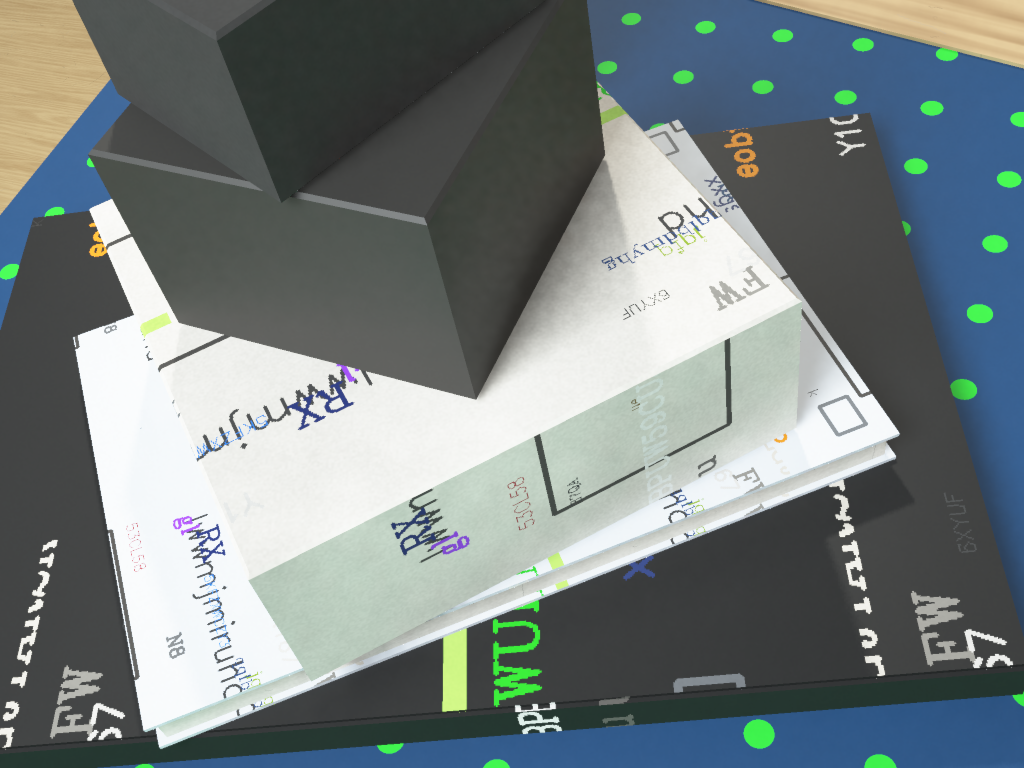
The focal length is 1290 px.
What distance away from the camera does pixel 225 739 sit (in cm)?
27.6

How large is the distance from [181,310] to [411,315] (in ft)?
0.200

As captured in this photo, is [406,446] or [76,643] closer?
[406,446]

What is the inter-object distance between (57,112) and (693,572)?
1.736 metres

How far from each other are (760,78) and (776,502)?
0.533 feet

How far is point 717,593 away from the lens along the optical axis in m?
0.277

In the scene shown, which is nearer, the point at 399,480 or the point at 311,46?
the point at 311,46

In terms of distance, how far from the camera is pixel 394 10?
214 mm

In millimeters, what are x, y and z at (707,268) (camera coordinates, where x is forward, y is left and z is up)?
(262, -40, 23)

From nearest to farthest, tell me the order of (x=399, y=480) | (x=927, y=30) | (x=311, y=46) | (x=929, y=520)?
1. (x=311, y=46)
2. (x=399, y=480)
3. (x=929, y=520)
4. (x=927, y=30)

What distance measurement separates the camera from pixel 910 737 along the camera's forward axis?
0.265 meters

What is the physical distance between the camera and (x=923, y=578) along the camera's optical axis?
0.272m

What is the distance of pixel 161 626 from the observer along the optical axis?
28.1cm

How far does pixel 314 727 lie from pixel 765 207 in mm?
178

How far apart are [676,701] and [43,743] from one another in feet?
0.448

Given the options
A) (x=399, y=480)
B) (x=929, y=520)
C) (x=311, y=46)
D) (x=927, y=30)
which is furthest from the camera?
(x=927, y=30)

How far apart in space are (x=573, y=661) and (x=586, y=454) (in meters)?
0.048

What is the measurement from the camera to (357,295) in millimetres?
236

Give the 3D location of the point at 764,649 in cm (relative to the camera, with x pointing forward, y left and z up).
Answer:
(26.8, -5.2, -5.5)

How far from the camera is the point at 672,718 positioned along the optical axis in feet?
0.894

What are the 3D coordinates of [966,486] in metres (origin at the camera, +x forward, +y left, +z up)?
(0.284, -0.100, -0.023)

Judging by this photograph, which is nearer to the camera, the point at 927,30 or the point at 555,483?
the point at 555,483

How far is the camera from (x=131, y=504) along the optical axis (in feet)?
0.992
